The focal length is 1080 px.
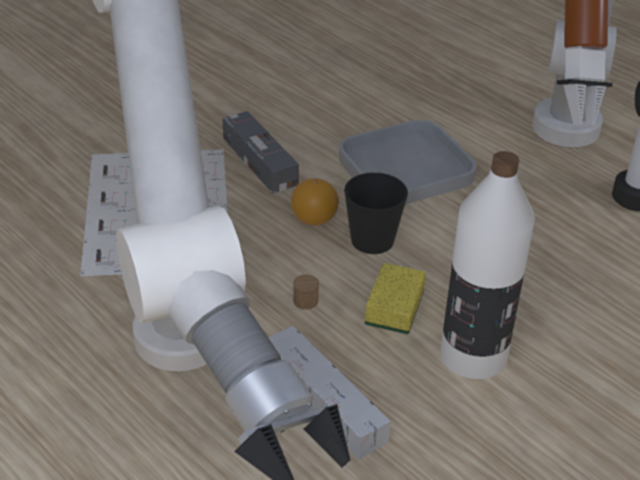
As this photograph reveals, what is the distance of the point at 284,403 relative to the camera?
37.25 inches

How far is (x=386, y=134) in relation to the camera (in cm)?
178.4

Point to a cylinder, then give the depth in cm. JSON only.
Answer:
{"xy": [305, 291], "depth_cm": 144.8}

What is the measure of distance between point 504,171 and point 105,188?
2.320ft

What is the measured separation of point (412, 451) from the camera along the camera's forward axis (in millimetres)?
1285

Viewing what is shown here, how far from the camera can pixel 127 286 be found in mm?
1048

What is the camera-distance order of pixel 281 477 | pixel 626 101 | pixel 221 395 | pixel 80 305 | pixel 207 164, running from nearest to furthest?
pixel 281 477 → pixel 221 395 → pixel 80 305 → pixel 207 164 → pixel 626 101

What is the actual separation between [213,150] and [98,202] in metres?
0.22

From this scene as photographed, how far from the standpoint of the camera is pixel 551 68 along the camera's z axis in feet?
5.65

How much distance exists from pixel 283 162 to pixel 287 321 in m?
0.31

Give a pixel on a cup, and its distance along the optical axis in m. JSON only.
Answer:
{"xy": [374, 223], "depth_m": 1.516}

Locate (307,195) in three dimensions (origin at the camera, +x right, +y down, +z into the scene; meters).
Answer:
(-0.018, -0.065, 1.571)

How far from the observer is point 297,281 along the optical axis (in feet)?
4.79

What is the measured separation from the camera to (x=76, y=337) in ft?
4.65

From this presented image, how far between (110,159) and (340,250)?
0.42m

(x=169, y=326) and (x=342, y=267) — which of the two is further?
(x=342, y=267)

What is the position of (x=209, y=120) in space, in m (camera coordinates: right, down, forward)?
(-0.186, -0.201, 1.825)

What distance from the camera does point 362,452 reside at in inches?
49.95

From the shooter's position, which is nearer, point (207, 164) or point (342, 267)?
point (342, 267)
